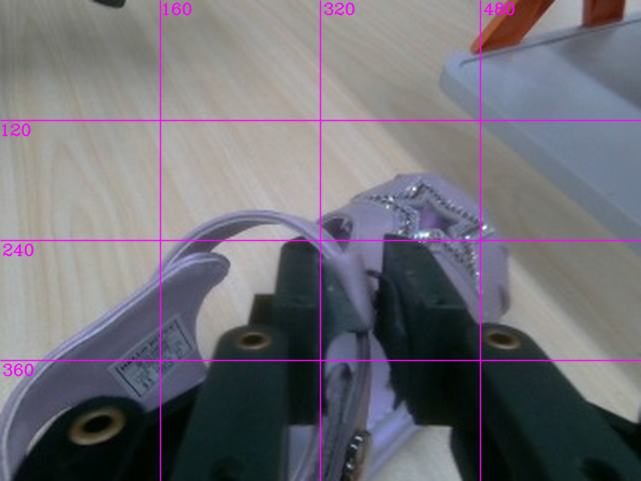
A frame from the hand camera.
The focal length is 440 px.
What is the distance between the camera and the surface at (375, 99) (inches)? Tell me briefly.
The camera sees the surface at (375, 99) at a depth of 10.1 in.
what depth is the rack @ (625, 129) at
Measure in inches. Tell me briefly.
The rack @ (625, 129) has a depth from the camera of 9.5 in.
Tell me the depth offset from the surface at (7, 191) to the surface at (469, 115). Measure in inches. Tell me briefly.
With the surface at (7, 191) set to zero depth, the surface at (469, 115) sits at 2.4 in.
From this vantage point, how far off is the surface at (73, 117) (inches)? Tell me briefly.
The distance from the camera to the surface at (73, 117) is 8.9 in.
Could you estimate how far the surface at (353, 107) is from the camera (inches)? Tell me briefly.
In this image, the depth of the surface at (353, 107) is roughly 9.8 in.
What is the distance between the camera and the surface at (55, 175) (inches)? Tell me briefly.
The estimated depth of the surface at (55, 175) from the camera is 7.8 in.
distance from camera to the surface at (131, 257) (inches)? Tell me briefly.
The surface at (131, 257) sits 6.8 in from the camera.
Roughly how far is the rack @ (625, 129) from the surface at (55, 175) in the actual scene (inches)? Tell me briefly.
Taking depth into account, the rack @ (625, 129) and the surface at (55, 175) are 11.6 in apart.
